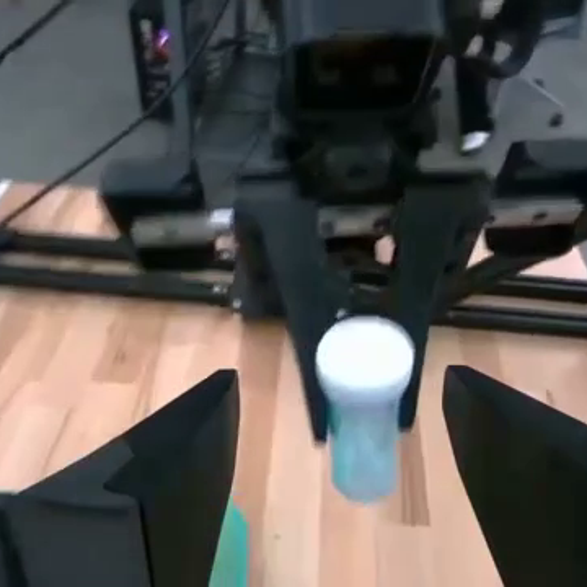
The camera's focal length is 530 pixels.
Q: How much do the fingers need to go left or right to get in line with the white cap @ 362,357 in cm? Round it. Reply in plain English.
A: About 1 centimeter right.
